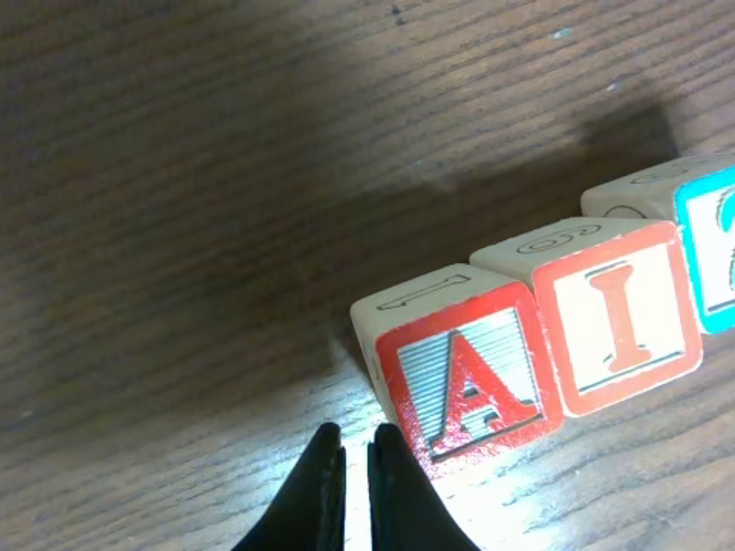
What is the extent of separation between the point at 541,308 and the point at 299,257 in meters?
0.05

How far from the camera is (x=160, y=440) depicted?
11.0 centimetres

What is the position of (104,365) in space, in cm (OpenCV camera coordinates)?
(-5.7, 1.9, 10.6)

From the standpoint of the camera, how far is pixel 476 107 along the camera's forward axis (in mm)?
114

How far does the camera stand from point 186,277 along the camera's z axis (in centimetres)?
10.7

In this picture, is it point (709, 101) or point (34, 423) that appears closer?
point (34, 423)

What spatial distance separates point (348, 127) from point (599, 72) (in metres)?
0.06

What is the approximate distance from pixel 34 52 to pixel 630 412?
0.530 feet

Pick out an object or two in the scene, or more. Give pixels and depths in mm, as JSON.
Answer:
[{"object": "cube", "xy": [463, 389], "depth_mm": 88}]

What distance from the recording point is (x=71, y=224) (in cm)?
10.1

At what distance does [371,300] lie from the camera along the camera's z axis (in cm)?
10.8

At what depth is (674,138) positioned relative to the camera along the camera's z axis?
0.12 metres

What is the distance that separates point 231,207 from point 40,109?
42 millimetres

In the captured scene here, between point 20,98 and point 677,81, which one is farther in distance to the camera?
point 677,81

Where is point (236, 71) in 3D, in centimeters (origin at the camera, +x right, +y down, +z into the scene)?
(-2.8, -4.3, 10.3)

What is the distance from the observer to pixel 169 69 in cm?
10.1

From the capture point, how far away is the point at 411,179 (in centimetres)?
11.3
